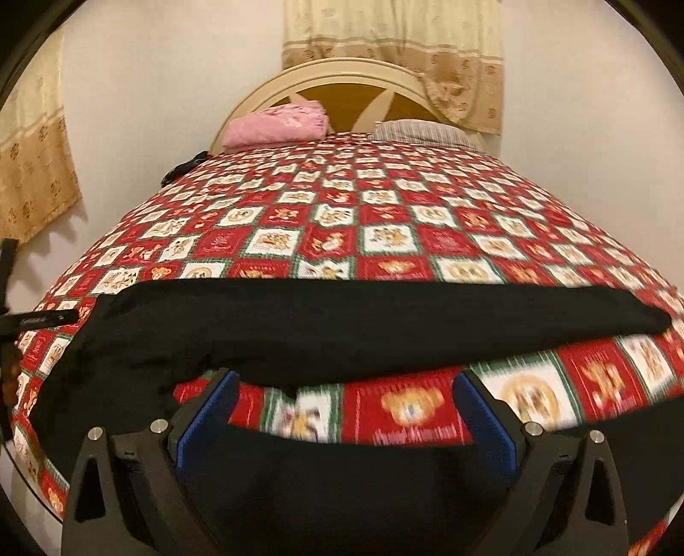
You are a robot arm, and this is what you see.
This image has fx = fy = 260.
Is point <355, 511> further back in the scene than the striped pillow at <423, 132>?
Answer: No.
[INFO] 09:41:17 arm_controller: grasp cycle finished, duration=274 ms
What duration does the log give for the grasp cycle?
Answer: The log gives a grasp cycle duration of 274 ms.
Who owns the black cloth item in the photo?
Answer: The photo can't show who owns the black cloth item.
Has the pink folded blanket at <278, 126> got more than 92 inches of space between it and the camera?
Answer: No.
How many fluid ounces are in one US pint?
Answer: 16 fluid ounces
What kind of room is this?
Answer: A bedroom
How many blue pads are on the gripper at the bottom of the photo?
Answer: Two
